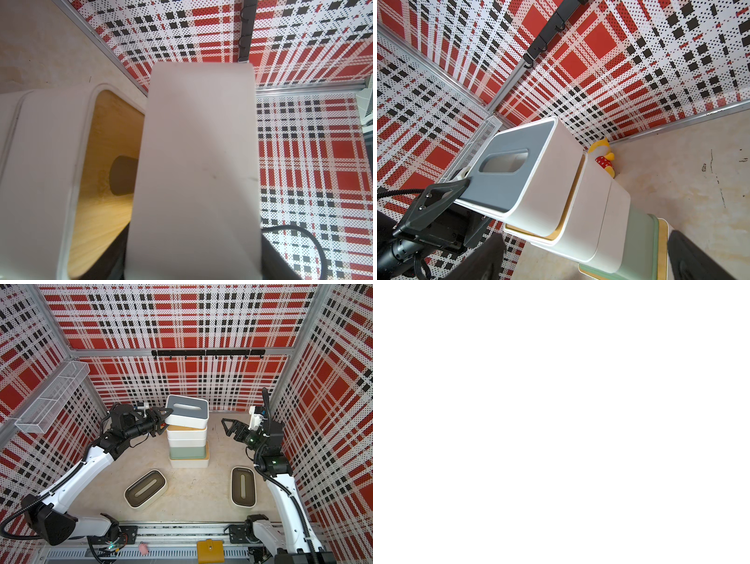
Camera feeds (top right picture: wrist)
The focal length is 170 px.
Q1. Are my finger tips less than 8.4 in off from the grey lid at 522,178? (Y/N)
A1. Y.

